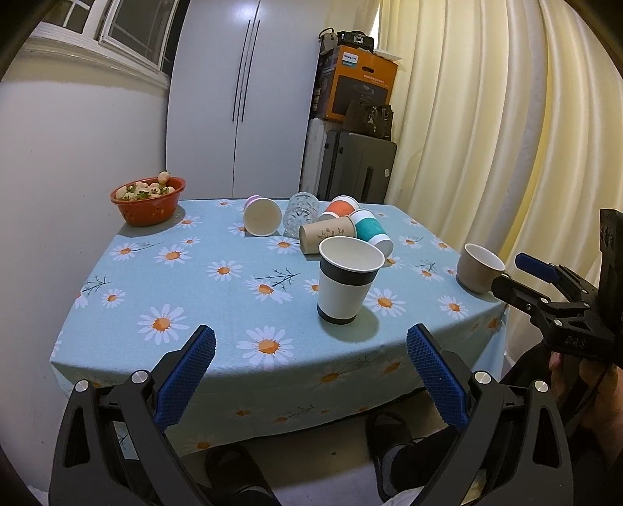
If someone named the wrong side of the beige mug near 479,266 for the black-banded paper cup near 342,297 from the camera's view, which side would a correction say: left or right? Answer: left
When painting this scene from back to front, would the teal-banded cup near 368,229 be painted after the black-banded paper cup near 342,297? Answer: no
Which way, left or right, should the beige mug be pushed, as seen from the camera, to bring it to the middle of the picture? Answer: left
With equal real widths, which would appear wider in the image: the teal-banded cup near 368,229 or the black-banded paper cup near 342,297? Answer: the black-banded paper cup
